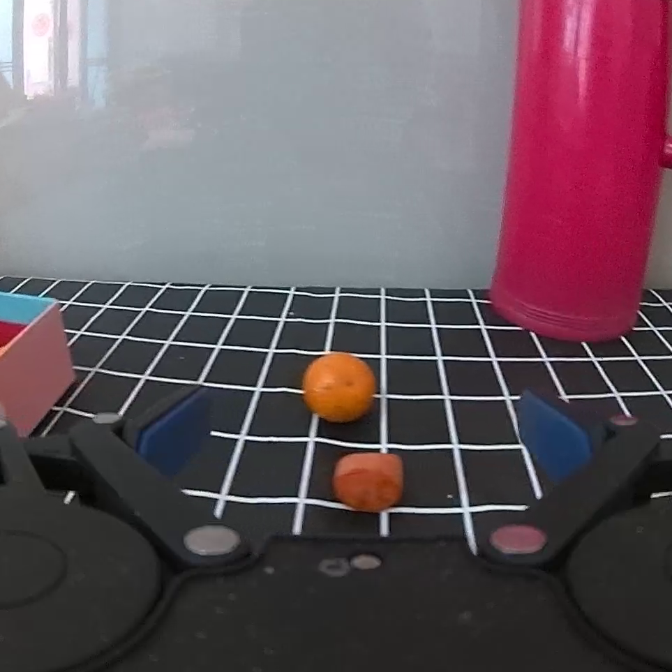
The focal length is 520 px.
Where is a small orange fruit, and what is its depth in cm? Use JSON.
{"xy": [338, 384], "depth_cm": 26.9}
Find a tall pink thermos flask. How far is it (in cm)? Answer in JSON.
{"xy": [594, 148], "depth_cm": 33.6}
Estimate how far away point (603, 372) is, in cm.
33.5
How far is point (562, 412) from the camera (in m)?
0.102
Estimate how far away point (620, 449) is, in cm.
7.7
